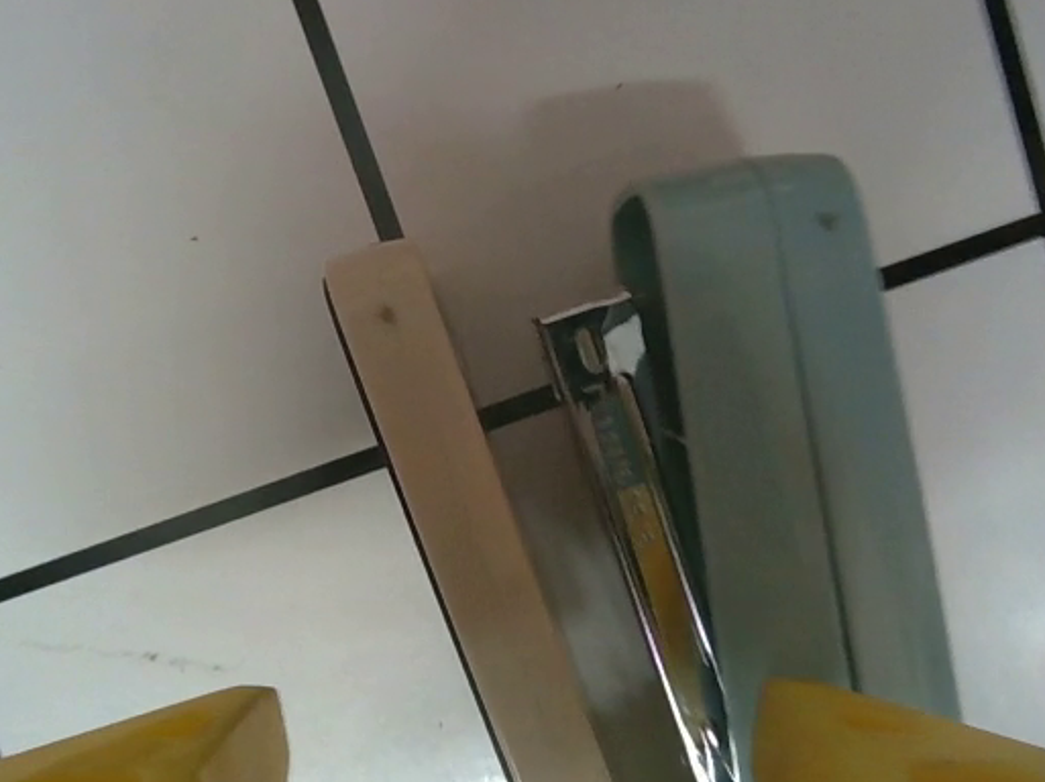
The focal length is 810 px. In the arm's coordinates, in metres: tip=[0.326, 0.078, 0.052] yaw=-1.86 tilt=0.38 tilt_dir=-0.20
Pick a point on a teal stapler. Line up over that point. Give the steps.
Teal stapler: at (777, 402)
Going straight down, the gripper lands at: (518, 723)
Error right in the image ≈ 0.032 m
Error up in the image ≈ 0.037 m
Image right, in the arm's axes = (cos(yaw), sin(yaw)) = (cos(-1.86), sin(-1.86)) = (-0.285, -0.958)
Image up, in the arm's axes = (-sin(yaw), cos(yaw)) = (0.958, -0.285)
Move = error right × image right + error up × image up = 0.032 × (-0.285, -0.958) + 0.037 × (0.958, -0.285) = (0.026, -0.041) m
Target = tip + move = (0.326, 0.078) + (0.026, -0.041) = (0.352, 0.037) m
Length of the move = √(0.026² + (-0.041)²) = 0.049 m
Lined up before the move (within 0.02 m)? 0.049 ≥ 0.02, so no
